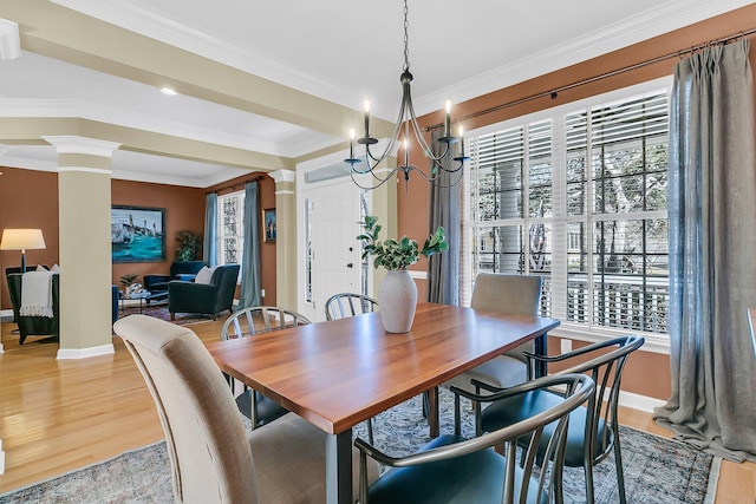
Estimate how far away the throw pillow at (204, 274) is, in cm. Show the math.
Endpoints: (194, 282), (217, 266)
Physical size: about 45.2 cm
Apparent size = sqrt((217 - 194)^2 + (282 - 266)^2) = 28 px
Focal length: about 370 px
Distance = focal length * physical size / apparent size = 370 * 45.2 / 28 = 597.3 cm
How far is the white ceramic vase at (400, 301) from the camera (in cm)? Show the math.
Endpoints: (397, 269), (397, 333)
Physical size: about 30.3 cm
Apparent size = 333 - 269 = 64 px
Distance = focal length * physical size / apparent size = 370 * 30.3 / 64 = 175.2 cm
